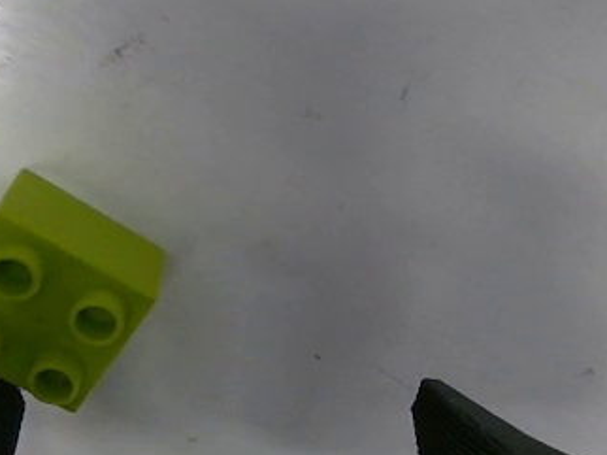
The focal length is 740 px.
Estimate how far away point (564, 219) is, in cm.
14.3
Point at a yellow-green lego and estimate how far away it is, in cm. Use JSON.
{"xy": [53, 287], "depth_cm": 12.7}
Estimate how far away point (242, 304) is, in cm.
15.1
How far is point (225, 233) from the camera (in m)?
0.14
